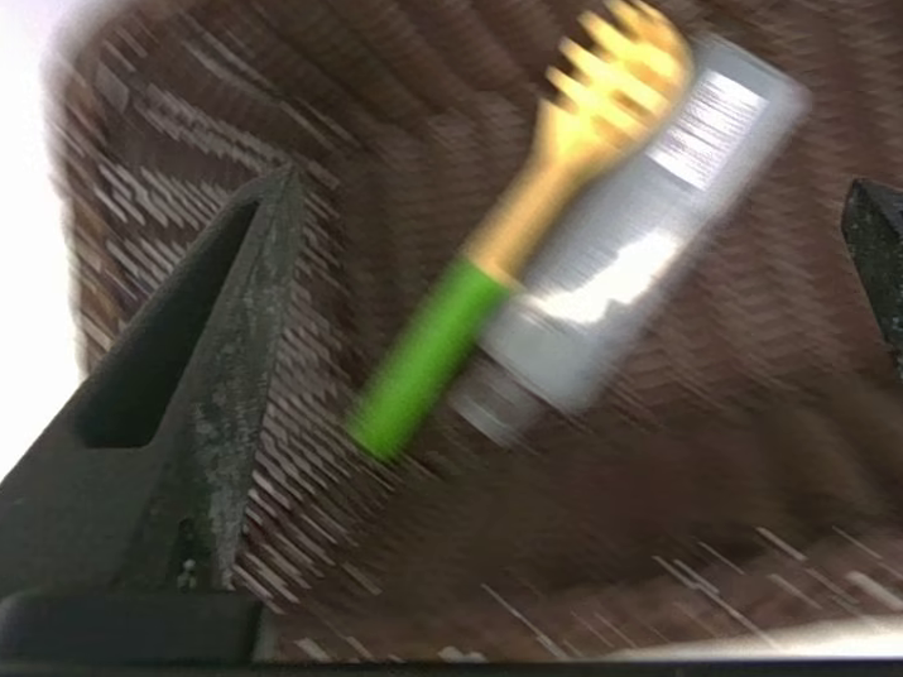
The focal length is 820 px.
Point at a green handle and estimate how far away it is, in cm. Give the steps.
Location: (433, 346)
Edge pixels: (364, 448), (484, 271)
Apparent size = √((484 − 364)² + (448 − 271)²) = 214 px
Actual size ≈ 7.4 cm
Distance from the camera = focal length × actual size / apparent size = 820 × 7.4 / 214 = 28.4 cm
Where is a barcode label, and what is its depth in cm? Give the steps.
Location: (696, 144)
Edge pixels: (674, 174), (739, 85)
Apparent size = √((739 − 674)² + (174 − 85)²) = 110 px
Actual size ≈ 3.5 cm
Distance from the camera = focal length × actual size / apparent size = 820 × 3.5 / 110 = 26.1 cm
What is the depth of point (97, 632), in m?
0.060
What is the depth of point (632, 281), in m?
0.261
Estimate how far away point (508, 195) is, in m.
0.291
